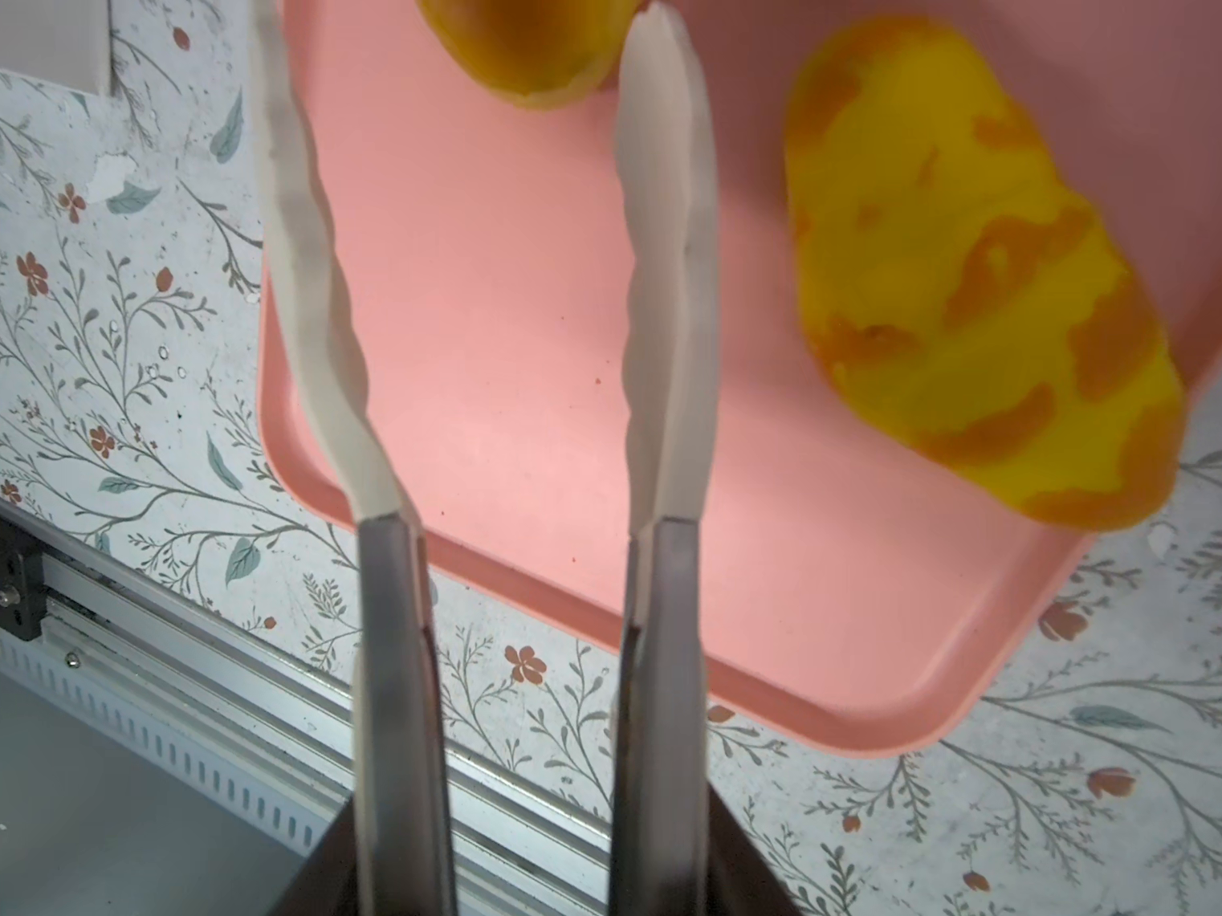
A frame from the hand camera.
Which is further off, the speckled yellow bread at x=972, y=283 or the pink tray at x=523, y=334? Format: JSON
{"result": "pink tray"}
